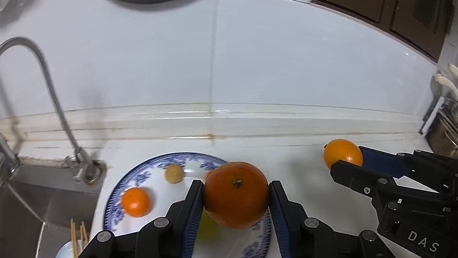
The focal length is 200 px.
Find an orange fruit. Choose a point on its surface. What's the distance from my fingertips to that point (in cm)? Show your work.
Where the fingertips would meet: pixel (235, 186), depth: about 13.1 cm
Orange fruit: pixel (237, 187), depth: about 10.2 cm
Ahead = object depth - fingertip depth = 10.2 - 13.1 = -2.9 cm
Right of the fingertips: about 0.1 cm
Down from the fingertips: about -0.7 cm
Total distance = sqrt(ahead^2 + right^2 + down^2) = sqrt((-2.9)^2 + 0.1^2 + (-0.7)^2) = 3.0 cm
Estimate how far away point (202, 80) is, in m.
0.301
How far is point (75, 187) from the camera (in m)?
0.250
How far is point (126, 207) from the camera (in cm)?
20.4
